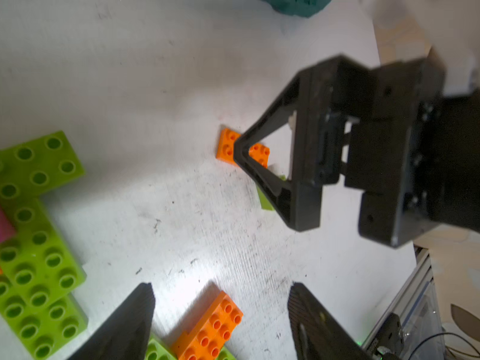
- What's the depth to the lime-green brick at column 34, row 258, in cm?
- 12.7 cm from the camera.
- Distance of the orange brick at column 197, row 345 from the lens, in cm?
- Close to 17.9 cm.
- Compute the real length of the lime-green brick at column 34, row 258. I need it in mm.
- Estimated 61 mm.
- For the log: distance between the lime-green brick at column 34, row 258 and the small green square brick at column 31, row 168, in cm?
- It's about 5.3 cm.
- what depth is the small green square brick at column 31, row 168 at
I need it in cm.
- It's about 12.7 cm away.
